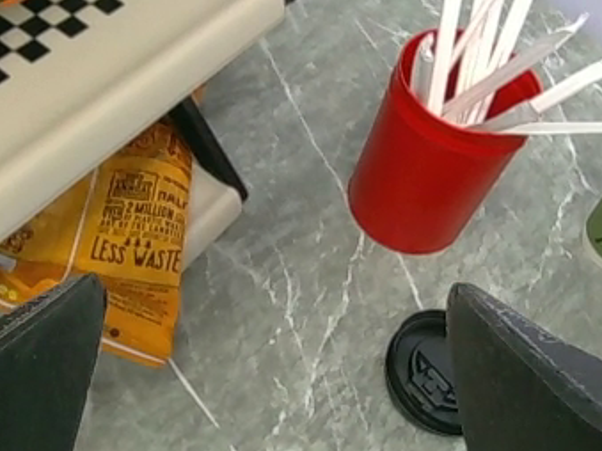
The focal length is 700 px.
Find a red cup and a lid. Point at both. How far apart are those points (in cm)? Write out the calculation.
Red cup: pixel (427, 173), depth: about 50.1 cm
Lid: pixel (418, 361), depth: about 50.6 cm
Offset in the image plane: about 13.7 cm
Depth offset = 50.6 - 50.1 = 0.5 cm
Distance = sqrt(offset in the image plane^2 + depth offset^2) = sqrt(13.7^2 + 0.5^2) = 13.7 cm
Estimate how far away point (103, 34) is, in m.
0.34
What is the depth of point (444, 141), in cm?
47.0
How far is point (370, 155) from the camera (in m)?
0.54
